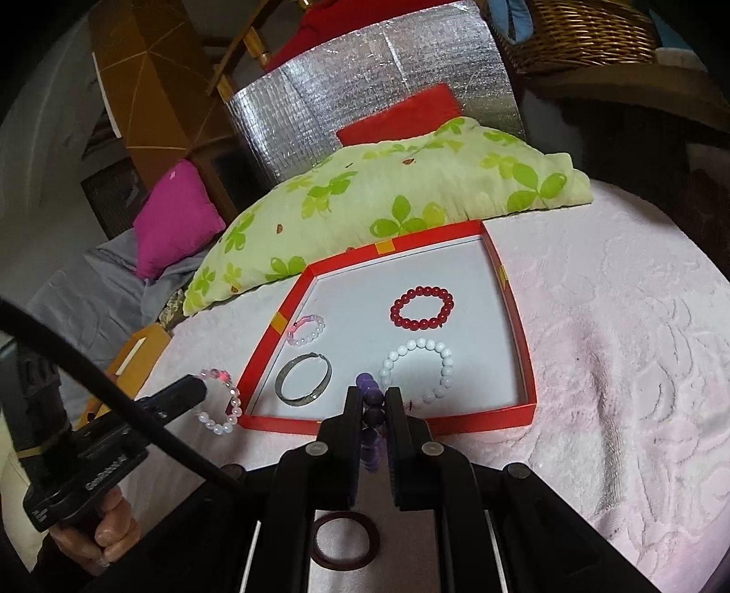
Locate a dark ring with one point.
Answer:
[346,541]

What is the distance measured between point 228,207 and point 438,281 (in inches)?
36.29

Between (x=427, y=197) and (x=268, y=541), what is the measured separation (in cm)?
42.7

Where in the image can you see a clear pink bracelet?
[307,330]

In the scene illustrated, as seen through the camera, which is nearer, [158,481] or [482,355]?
[482,355]

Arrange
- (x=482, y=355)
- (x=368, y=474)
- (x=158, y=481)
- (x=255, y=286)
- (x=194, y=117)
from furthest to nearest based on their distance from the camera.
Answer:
1. (x=194, y=117)
2. (x=255, y=286)
3. (x=158, y=481)
4. (x=482, y=355)
5. (x=368, y=474)

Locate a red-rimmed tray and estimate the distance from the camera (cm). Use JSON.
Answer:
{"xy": [516, 319], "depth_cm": 20.2}

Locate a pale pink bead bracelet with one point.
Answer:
(219, 402)

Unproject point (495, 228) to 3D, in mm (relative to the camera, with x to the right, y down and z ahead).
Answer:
(181, -135, 362)

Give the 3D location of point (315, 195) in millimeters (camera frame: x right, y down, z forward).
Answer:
(-98, -226, 462)

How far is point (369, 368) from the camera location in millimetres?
250

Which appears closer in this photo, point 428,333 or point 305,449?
point 305,449

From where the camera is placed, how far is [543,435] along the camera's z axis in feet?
0.487

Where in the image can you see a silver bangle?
(305, 380)

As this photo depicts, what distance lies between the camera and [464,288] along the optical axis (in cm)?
28.1

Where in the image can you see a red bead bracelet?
(422, 308)

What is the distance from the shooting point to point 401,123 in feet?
2.330

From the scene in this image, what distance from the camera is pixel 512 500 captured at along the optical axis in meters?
0.056

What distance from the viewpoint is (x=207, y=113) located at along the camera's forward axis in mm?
758

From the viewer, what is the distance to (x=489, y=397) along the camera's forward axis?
18.5 cm

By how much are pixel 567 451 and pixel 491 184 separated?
363mm

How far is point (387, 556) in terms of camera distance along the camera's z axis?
0.419ft

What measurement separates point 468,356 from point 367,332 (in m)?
0.111
